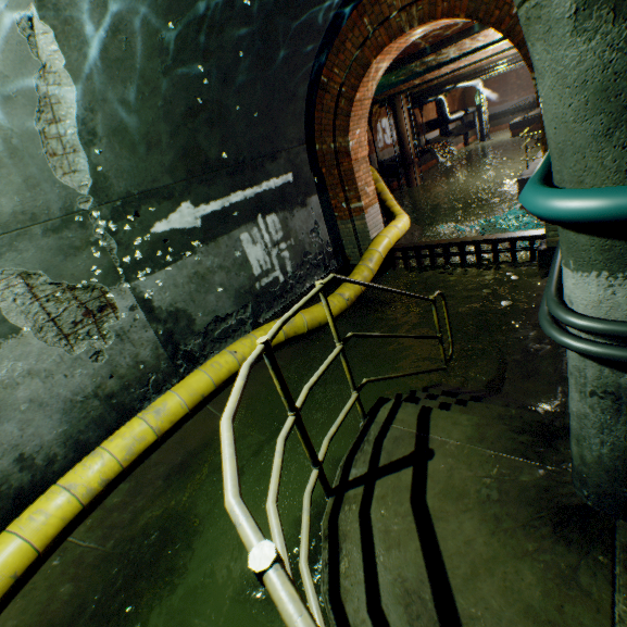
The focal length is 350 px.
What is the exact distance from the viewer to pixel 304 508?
2.01m

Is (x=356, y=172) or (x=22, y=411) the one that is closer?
(x=22, y=411)

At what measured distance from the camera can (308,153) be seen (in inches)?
267

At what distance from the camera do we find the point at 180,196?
487 cm

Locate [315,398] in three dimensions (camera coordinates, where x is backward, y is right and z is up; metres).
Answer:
(-4.96, 0.04, -1.20)

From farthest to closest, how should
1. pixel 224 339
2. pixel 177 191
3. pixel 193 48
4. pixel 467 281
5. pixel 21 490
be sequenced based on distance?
pixel 467 281
pixel 224 339
pixel 177 191
pixel 193 48
pixel 21 490

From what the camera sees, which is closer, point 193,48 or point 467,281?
point 193,48

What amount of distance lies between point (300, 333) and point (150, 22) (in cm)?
429

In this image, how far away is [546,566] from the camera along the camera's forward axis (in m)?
1.64

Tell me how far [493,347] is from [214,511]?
12.6 ft

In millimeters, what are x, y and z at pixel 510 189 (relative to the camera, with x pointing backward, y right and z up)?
(-31185, 17944, 11291)

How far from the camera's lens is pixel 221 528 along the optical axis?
3564 millimetres

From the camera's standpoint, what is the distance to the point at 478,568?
67.6 inches

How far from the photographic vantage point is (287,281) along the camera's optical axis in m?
6.62

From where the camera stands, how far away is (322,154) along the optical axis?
695 centimetres

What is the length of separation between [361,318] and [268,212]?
8.30 feet

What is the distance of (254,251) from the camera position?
19.6ft

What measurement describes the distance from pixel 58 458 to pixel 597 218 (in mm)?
4958

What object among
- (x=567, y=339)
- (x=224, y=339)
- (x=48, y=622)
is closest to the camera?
(x=567, y=339)

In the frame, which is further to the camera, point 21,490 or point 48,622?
point 21,490

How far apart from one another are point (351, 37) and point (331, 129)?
1.42m

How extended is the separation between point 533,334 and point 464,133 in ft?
134

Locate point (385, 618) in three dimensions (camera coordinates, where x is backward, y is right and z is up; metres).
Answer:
(-1.66, 0.35, -1.46)
